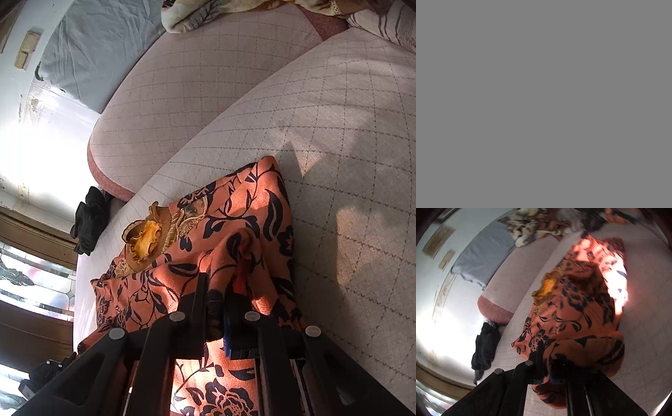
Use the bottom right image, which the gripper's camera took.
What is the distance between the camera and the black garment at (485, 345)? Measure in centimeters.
42.0 centimeters
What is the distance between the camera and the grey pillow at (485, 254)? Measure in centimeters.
49.3 centimeters
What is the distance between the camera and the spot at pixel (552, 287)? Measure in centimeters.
32.7 centimeters
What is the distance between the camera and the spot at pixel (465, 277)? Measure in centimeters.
48.9 centimeters
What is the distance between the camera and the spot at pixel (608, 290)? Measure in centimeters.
16.8 centimeters
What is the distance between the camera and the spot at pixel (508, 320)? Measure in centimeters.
53.6 centimeters
